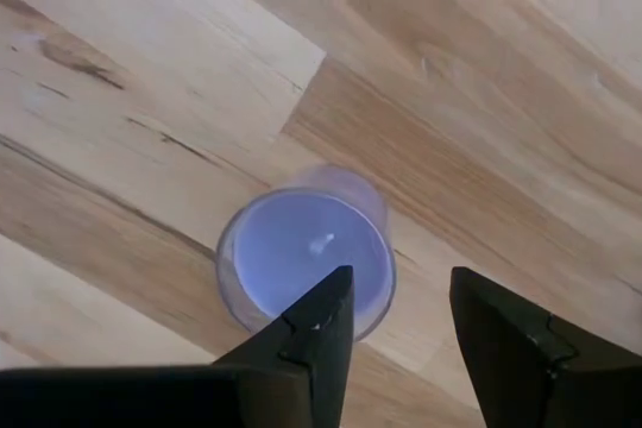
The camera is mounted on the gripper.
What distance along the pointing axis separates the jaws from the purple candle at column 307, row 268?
0.016 m
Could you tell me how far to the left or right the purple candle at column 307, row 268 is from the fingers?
0.032 m left
